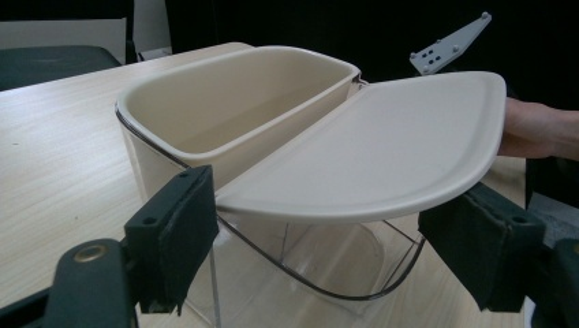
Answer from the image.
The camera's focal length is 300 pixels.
<question>What's the straight distance from the bin at (232, 108) over to the spot at (112, 313)? Give it in mm. Roughly is fine. Digits only.</question>
<answer>181</answer>
